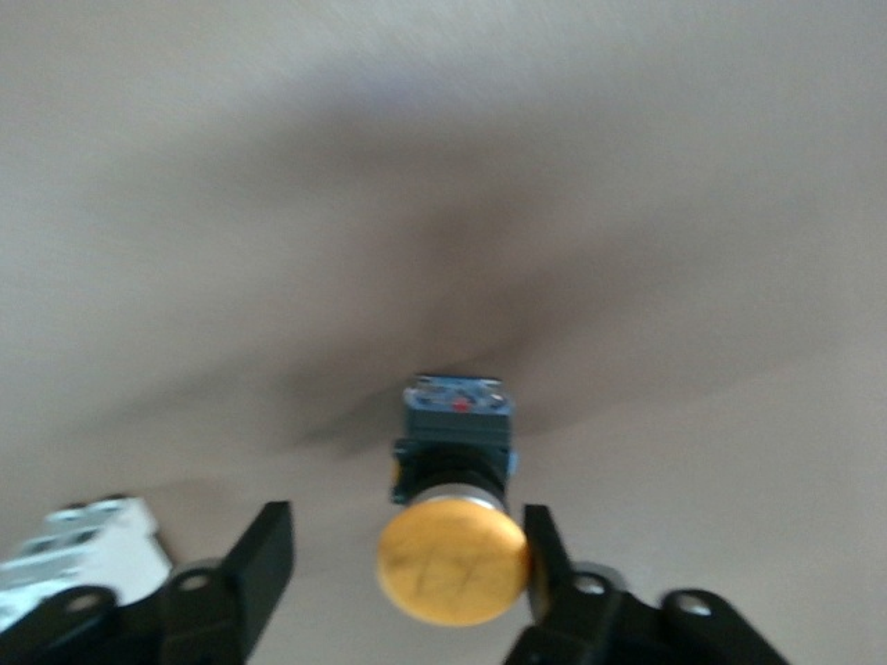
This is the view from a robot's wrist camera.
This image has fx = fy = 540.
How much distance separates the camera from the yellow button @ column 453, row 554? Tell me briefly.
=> The distance between the lens and the yellow button @ column 453, row 554 is 0.129 m.
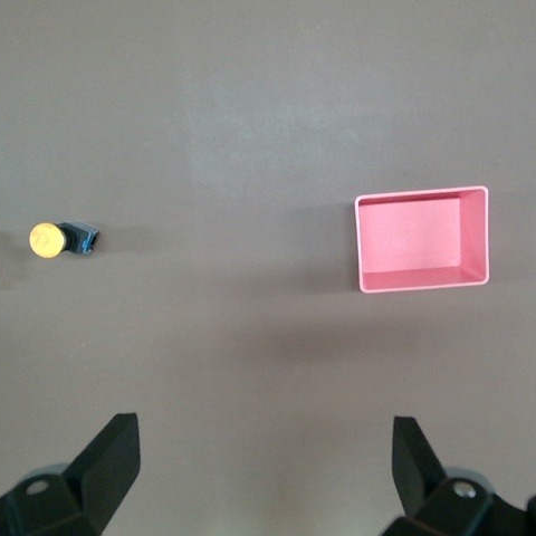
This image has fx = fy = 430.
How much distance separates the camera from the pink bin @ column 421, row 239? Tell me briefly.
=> The distance between the lens and the pink bin @ column 421, row 239 is 0.542 m.
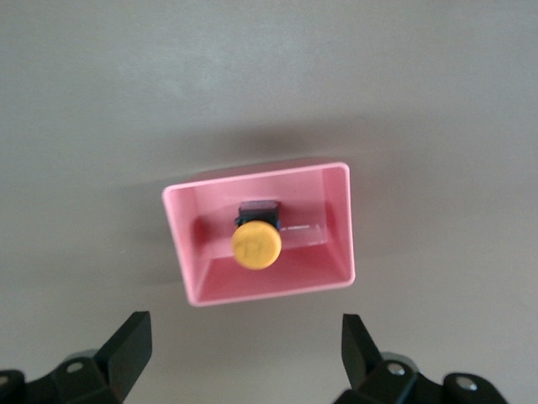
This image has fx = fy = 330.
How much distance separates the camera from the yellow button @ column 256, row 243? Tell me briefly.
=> The distance between the lens and the yellow button @ column 256, row 243 is 0.252 m.
